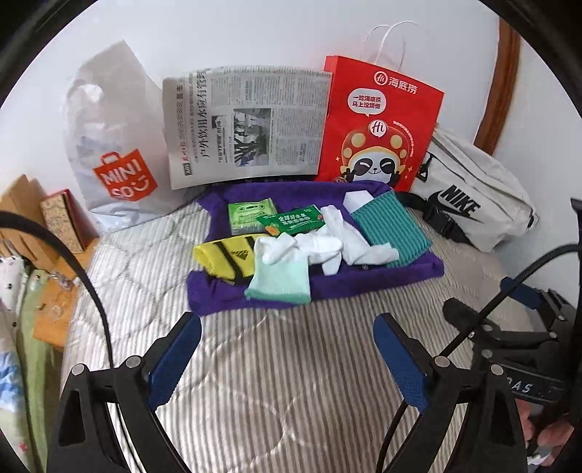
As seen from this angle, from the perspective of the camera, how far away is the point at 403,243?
12.30 inches

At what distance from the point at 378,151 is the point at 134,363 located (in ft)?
1.472

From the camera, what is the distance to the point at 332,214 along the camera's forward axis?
302 millimetres

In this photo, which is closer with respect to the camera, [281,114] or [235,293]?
[235,293]

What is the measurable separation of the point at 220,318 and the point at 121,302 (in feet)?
0.517

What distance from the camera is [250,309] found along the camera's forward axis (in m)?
0.270

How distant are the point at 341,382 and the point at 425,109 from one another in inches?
18.55

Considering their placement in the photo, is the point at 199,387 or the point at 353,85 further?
the point at 353,85

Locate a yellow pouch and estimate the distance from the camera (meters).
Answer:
(226,258), 0.245 meters

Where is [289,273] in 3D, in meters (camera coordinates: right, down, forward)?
(0.003, 0.023, 0.251)

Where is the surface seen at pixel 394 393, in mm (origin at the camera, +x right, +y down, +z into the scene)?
(127, 167, 204)

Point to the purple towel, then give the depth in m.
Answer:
[320,287], 0.266 m

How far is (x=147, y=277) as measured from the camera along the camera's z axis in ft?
0.930

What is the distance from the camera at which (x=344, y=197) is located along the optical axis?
16.28 inches

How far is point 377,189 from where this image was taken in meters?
0.419

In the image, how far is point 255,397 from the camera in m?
0.201

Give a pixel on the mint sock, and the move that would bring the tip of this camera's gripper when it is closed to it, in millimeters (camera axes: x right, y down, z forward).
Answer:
[280,280], offset (-7, -4, 115)

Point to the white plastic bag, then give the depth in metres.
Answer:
(120, 146), 0.207 metres

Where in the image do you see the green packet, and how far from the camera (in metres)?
(291, 222), 0.337 metres

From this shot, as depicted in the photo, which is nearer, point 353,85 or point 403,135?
point 353,85

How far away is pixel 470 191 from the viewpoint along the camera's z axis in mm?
343

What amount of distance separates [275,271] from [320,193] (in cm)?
21.4
